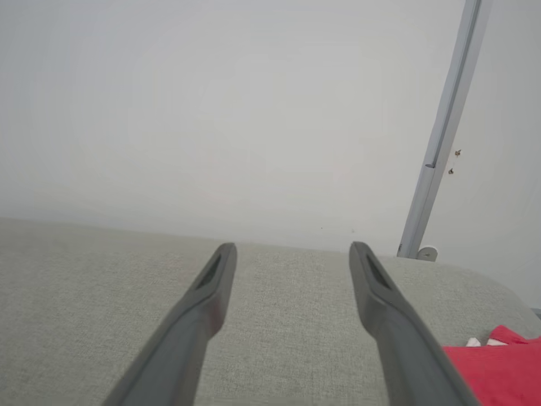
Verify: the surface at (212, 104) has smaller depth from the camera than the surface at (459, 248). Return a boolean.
true
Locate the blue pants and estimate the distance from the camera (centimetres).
I can't find the blue pants in this picture.
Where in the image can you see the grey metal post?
(442, 141)
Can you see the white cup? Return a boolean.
false
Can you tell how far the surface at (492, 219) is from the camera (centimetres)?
around 56.3 cm
